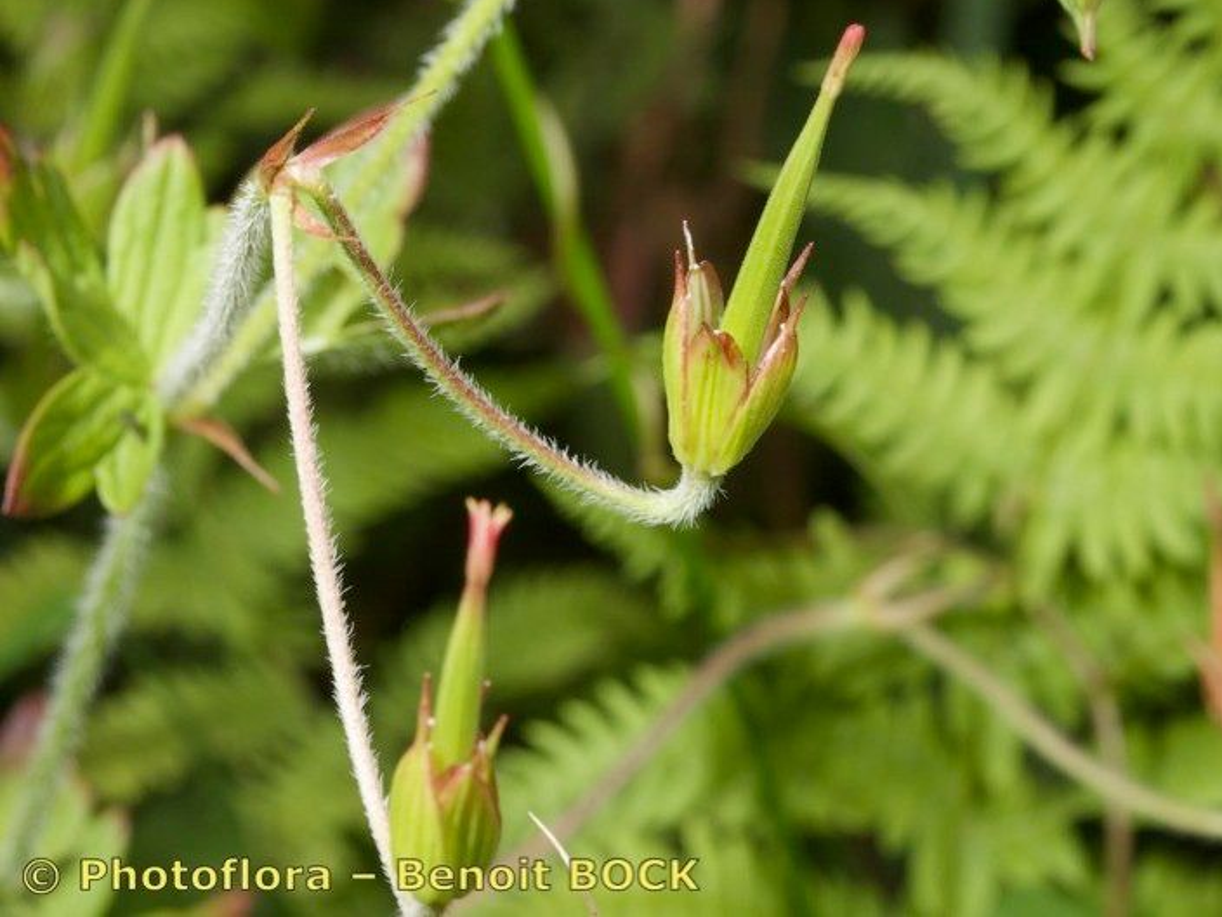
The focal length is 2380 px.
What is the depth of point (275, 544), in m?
0.258
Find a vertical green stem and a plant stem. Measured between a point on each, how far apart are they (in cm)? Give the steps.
Vertical green stem: pixel (565, 223), depth: about 19.7 cm
Plant stem: pixel (955, 666), depth: about 21.3 cm
Offset across the image: about 5.1 cm
Depth offset = 21.3 - 19.7 = 1.6 cm
Distance = sqrt(offset across the image^2 + depth offset^2) = sqrt(5.1^2 + 1.6^2) = 5.3 cm
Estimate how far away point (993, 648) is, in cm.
22.9
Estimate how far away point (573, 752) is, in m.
0.214
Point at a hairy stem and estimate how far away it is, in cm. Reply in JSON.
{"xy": [323, 542], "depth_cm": 13.5}
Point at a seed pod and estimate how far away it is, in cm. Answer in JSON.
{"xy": [754, 316], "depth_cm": 13.3}
